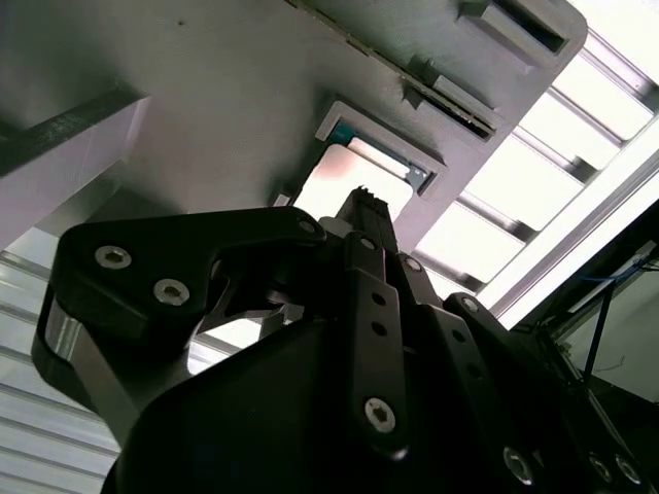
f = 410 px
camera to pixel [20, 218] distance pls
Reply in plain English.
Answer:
Relative to the camera, pixel [20, 218] sits at a depth of 11.7 cm.
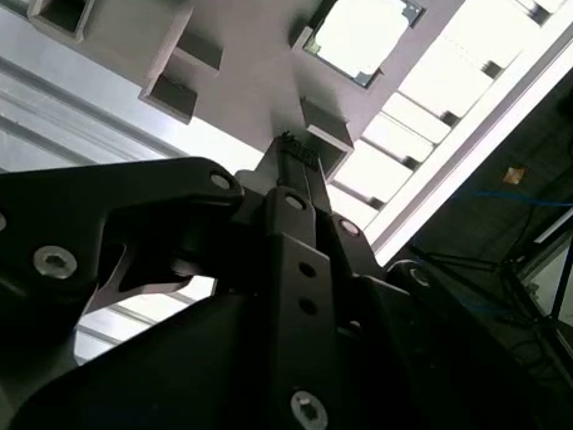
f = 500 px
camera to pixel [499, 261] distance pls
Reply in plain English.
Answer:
Relative to the camera, pixel [499, 261] sits at a depth of 147.8 cm.
